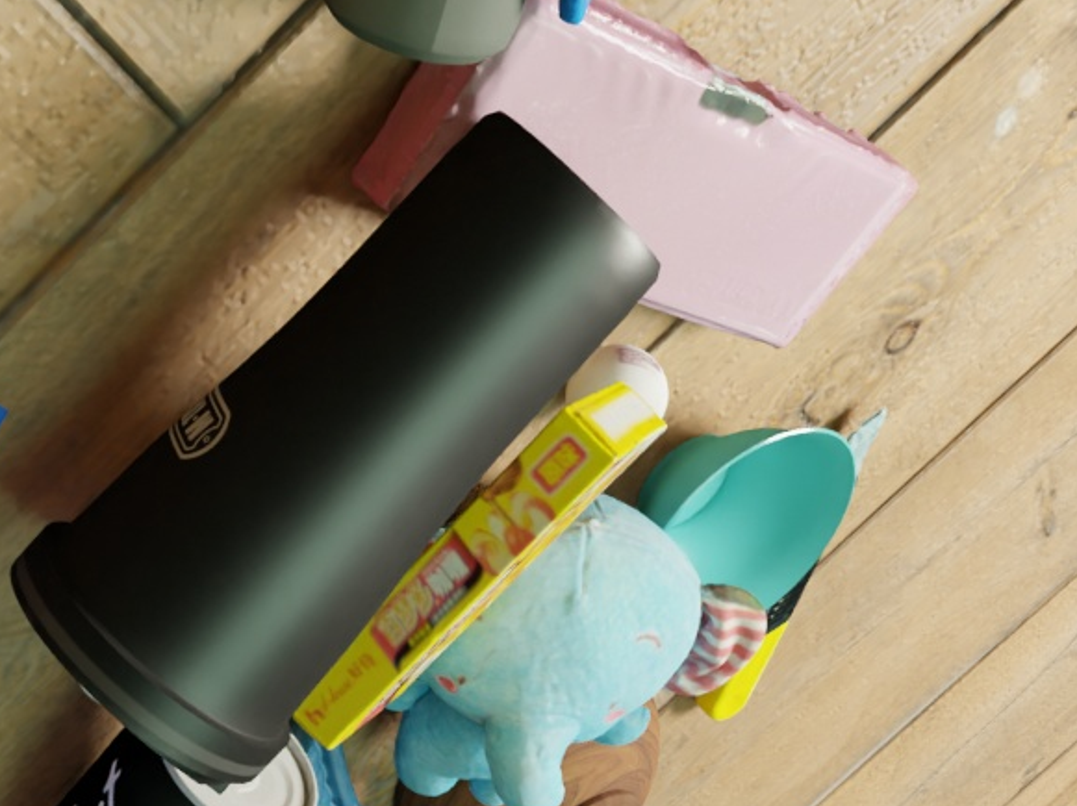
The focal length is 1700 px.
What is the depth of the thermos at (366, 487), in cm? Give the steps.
Edge pixels: (94, 699), (599, 194)
Physical span across the view ≈ 22.5 cm
Span in the image = √((599 - 94)² + (699 - 194)²) = 714 px
Depth = focal length × physical span / span in the image = 1700 × 22.5 / 714 = 53.6 cm
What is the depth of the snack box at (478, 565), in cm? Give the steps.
Edge pixels: (638, 393), (307, 732)
Physical span across the view ≈ 16.7 cm
Span in the image = √((638 - 307)² + (732 - 393)²) = 474 px
Depth = focal length × physical span / span in the image = 1700 × 16.7 / 474 = 59.9 cm
